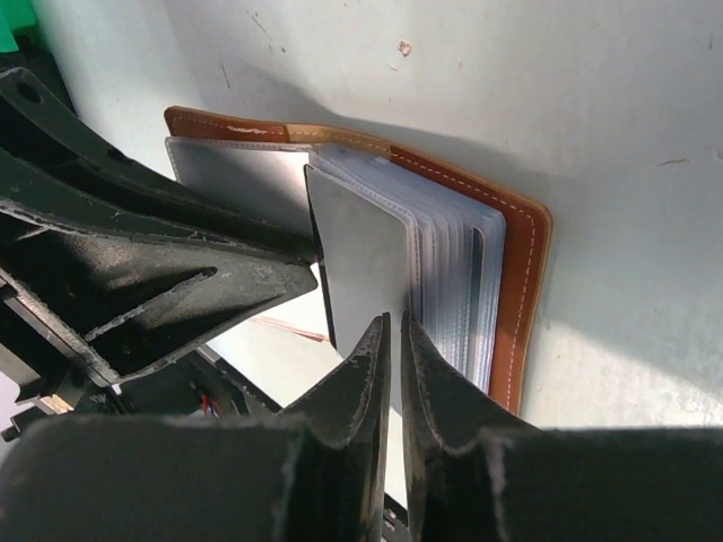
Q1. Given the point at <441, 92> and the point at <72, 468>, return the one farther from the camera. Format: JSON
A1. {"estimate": "point at <441, 92>"}

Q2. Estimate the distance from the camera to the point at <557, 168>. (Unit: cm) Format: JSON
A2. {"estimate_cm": 11.2}

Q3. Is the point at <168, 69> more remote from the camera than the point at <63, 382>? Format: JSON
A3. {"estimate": true}

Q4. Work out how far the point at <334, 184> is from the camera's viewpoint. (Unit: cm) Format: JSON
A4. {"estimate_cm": 15.4}

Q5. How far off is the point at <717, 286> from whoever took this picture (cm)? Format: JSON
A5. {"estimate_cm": 9.6}

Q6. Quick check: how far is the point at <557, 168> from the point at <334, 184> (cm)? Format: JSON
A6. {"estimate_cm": 6.9}

